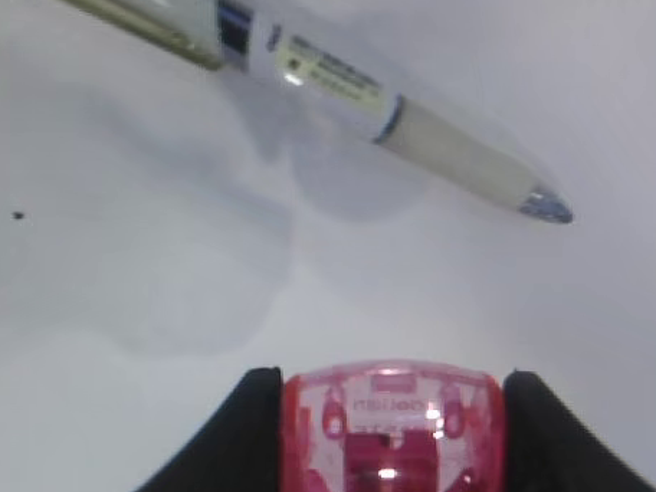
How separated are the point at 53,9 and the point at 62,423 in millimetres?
100

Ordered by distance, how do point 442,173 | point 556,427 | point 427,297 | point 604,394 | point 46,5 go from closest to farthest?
point 556,427 → point 46,5 → point 442,173 → point 427,297 → point 604,394

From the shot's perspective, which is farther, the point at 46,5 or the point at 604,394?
the point at 604,394

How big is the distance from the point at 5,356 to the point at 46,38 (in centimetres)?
7.5

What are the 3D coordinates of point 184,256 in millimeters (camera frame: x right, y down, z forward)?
(-32, 2, 164)

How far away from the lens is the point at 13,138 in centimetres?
14.7

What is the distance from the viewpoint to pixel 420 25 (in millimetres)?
146

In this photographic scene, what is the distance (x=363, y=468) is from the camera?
11.0 cm

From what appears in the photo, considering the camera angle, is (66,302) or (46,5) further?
(66,302)

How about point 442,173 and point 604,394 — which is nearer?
point 442,173

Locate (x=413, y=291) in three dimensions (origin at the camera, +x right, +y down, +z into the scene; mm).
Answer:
(22, 11, 178)

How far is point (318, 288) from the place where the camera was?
0.569ft

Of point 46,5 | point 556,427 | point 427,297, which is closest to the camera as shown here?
point 556,427

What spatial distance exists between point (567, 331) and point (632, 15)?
85mm

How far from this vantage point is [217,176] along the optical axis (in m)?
0.156

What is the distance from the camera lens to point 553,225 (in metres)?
0.175

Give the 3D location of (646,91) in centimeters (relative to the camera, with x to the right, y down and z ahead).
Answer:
(7.4, -3.6, 16.1)

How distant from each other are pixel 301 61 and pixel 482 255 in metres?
0.070

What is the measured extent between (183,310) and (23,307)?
0.112 feet

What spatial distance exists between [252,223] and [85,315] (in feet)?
0.144

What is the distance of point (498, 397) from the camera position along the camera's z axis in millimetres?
109

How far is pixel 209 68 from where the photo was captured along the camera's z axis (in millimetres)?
141

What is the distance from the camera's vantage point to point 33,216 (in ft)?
0.508
